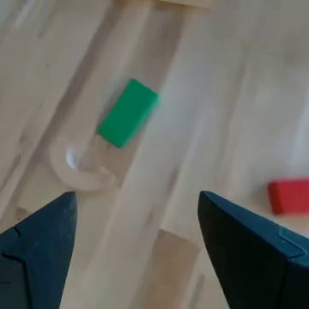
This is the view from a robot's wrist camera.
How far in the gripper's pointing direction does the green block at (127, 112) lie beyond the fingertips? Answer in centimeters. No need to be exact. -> 16 cm
